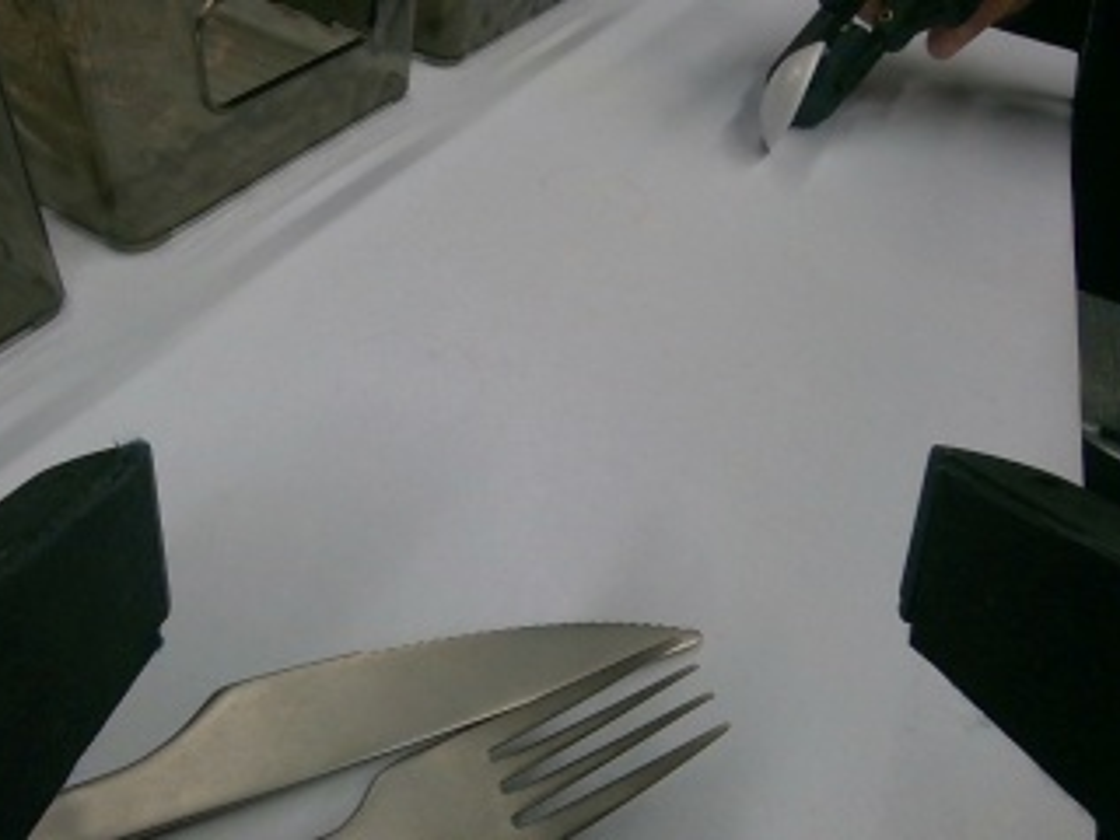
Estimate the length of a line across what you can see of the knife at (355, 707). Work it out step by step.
True span ≈ 1.9 cm
Edges: (339, 660), (372, 756)
Span in the image = sqrt((372 - 339)^2 + (756 - 660)^2) = 102 px
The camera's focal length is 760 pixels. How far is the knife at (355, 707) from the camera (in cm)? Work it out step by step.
Distance = focal length * true span / span in the image = 760 * 1.9 / 102 = 14.2 cm
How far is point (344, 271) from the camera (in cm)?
23.3
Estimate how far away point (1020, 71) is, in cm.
42.2
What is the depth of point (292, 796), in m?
0.133
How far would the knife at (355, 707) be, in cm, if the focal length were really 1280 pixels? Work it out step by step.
Distance = focal length * true span / span in the image = 1280 * 1.9 / 102 = 23.8 cm
